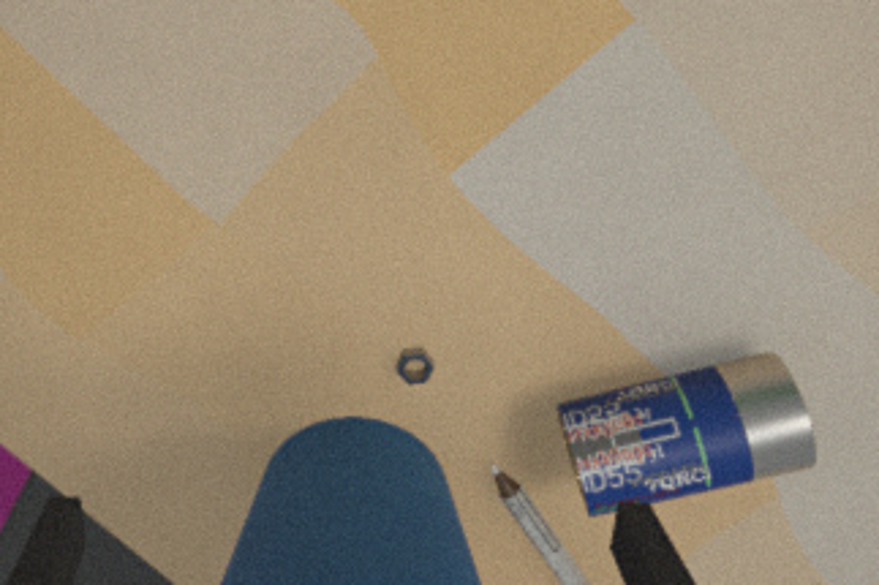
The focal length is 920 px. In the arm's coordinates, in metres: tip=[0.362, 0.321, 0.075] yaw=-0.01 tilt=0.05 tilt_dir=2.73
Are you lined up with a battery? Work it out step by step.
Battery: pixel (687, 433)
Going straight down, the gripper lands at: (357, 263)
Error right in the image ≈ 0.088 m
Error up in the image ≈ -0.033 m
Image right, in the arm's axes = (cos(yaw), sin(yaw)) = (cos(-0.01), sin(-0.01)) = (1.000, -0.010)
Image up, in the arm's axes = (-sin(yaw), cos(yaw)) = (0.010, 1.000)
Move = error right * image right + error up * image up = 0.088 * (1.000, -0.010) + (-0.033) * (0.010, 1.000) = (0.088, -0.034) m
Target = tip + move = (0.362, 0.321) + (0.088, -0.034) = (0.450, 0.287) m
Length of the move = sqrt(0.088^2 + (-0.034)^2) = 0.094 m
Lined up (within 0.02 m)? 0.094 >= 0.02, so no
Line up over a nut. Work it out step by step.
Nut: pixel (415, 374)
Going straight down, the gripper lands at: (357, 263)
Error right in the image ≈ 0.017 m
Error up in the image ≈ -0.034 m
Image right, in the arm's axes = (cos(yaw), sin(yaw)) = (cos(-0.01), sin(-0.01)) = (1.000, -0.010)
Image up, in the arm's axes = (-sin(yaw), cos(yaw)) = (0.010, 1.000)
Move = error right * image right + error up * image up = 0.017 * (1.000, -0.010) + (-0.034) * (0.010, 1.000) = (0.017, -0.034) m
Target = tip + move = (0.362, 0.321) + (0.017, -0.034) = (0.379, 0.287) m
Length of the move = sqrt(0.017^2 + (-0.034)^2) = 0.038 m
Lined up before the move (within 0.02 m)? 0.038 >= 0.02, so no
